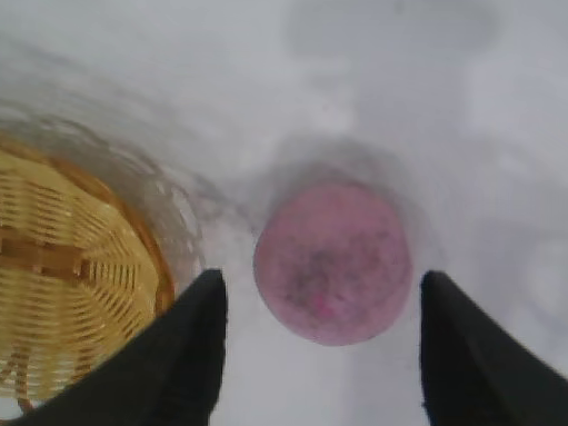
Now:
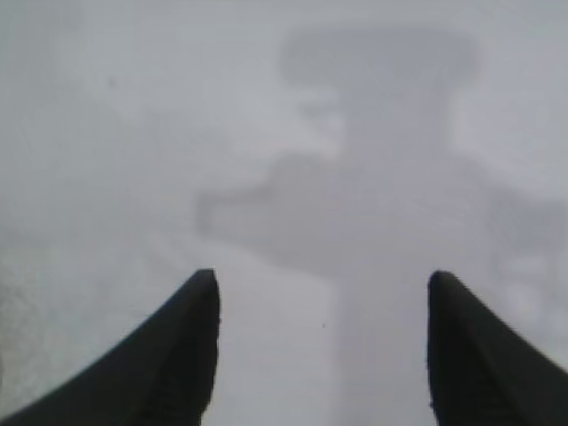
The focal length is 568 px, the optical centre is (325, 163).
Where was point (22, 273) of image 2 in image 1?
[240, 189]
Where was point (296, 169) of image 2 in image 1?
out of view
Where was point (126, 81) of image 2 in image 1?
[406, 1]
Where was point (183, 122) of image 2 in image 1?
[462, 61]
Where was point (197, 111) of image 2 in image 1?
[481, 51]
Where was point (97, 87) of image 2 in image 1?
[371, 1]
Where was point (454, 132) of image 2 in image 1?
out of view
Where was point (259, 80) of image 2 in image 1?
[564, 29]
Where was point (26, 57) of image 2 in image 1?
out of view
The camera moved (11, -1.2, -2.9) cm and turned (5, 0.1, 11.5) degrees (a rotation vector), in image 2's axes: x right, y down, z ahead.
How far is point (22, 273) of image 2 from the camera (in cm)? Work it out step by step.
In image 1: (240, 189)
Lens distortion: small
Corrected for the turn = (240, 189) rotated by (-5, -0.1, -11.5) degrees = (250, 255)
Shift in x = 250 - 22 = 228 px
Pixels from centre = 250 - 325 = -75 px
Depth = (focal length × move right - pixels from centre × move ahead) / shift = (568 × 11 - (-75) × (-2.9)) / 228 = (6248 - 217.5) / 228 = 6030.5 / 228 = 26.4 cm
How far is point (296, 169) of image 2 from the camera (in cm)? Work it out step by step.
In image 1: out of view, so can't triangulate
Estimated depth ≈ 25.4 cm
